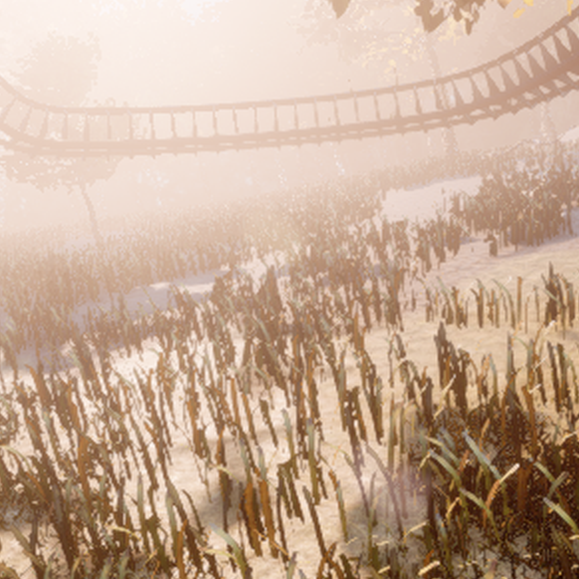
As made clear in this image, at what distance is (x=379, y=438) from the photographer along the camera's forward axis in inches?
354

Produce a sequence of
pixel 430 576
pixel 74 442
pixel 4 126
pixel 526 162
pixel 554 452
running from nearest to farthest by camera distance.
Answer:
1. pixel 430 576
2. pixel 554 452
3. pixel 74 442
4. pixel 4 126
5. pixel 526 162

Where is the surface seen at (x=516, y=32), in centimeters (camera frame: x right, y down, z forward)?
(1791, -1978, 5081)

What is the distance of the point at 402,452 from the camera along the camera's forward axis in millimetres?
8040

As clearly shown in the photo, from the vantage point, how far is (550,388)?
9.80 m

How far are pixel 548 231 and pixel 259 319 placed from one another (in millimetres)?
11640

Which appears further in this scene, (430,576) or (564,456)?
(564,456)

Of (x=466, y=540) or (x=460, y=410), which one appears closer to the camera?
(x=466, y=540)

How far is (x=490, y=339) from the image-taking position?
488 inches

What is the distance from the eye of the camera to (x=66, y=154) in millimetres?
28403

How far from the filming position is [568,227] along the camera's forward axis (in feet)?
68.3

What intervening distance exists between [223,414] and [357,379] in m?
2.52

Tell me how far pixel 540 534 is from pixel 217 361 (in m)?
8.76

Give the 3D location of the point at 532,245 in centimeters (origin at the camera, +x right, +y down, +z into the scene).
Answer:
(737, -123, 1900)

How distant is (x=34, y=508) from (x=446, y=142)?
1676 inches

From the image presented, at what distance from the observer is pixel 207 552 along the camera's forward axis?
5.81m

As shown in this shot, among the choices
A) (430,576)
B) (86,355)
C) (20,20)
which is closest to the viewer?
(430,576)

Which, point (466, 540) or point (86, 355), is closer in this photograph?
point (466, 540)

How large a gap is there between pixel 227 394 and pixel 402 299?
6042 mm

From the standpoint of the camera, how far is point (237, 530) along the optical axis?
7.66 metres

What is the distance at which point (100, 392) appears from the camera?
12.1 metres

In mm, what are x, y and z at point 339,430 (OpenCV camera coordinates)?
(800, 2245, 9750)

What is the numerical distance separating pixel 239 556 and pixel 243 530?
1519 mm
